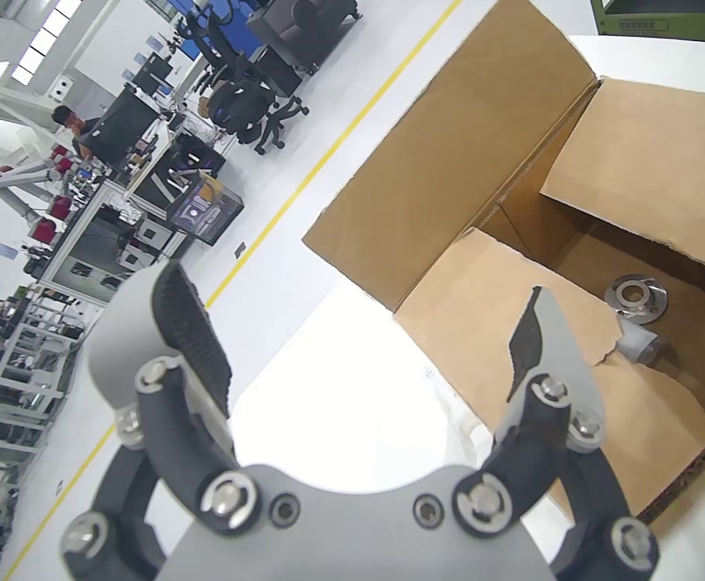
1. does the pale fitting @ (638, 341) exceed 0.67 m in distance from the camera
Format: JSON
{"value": false}
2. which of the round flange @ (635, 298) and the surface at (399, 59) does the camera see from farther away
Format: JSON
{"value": "surface at (399, 59)"}
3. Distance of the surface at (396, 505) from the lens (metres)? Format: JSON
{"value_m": 0.06}
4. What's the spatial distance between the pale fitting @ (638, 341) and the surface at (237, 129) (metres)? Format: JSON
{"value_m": 3.25}
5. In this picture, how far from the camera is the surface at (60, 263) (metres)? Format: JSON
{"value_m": 2.86}
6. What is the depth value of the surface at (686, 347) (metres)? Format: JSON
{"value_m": 0.30}
